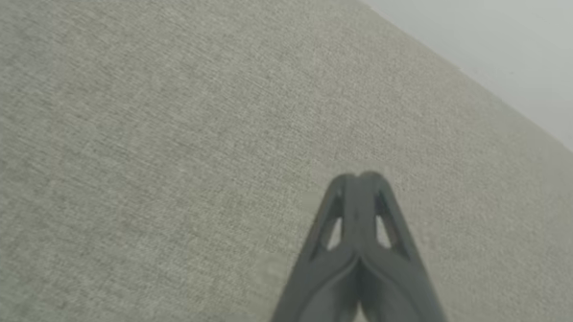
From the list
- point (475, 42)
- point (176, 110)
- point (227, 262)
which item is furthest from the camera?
point (475, 42)

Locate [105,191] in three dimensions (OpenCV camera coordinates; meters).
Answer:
(-0.068, 0.011, 0.195)

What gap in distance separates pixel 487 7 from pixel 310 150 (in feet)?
1.500

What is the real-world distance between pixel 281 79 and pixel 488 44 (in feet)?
1.483

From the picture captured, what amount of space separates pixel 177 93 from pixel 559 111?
62.8 centimetres

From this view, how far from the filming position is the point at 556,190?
0.370 metres

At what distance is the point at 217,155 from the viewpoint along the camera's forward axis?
0.229 m

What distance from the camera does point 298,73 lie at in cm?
29.8

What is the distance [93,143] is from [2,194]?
0.124 ft

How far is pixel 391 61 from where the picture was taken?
0.370 meters

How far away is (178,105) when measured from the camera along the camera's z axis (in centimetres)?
23.7

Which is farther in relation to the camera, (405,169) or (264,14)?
(264,14)

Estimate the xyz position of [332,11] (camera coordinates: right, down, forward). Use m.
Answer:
(0.037, -0.123, 0.380)

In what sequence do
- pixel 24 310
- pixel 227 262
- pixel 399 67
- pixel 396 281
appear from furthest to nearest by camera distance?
pixel 399 67
pixel 227 262
pixel 24 310
pixel 396 281

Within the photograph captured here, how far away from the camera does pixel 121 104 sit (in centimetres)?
22.3

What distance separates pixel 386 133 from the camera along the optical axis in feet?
0.983

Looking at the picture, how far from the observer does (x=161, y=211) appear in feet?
0.657

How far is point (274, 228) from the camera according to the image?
0.219 m

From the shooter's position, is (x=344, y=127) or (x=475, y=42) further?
(x=475, y=42)

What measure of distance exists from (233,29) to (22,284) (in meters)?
0.183

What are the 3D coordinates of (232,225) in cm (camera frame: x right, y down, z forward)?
(-2.3, 2.7, 21.0)

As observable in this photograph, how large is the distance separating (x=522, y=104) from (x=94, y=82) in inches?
24.62

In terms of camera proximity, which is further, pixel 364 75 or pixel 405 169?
pixel 364 75
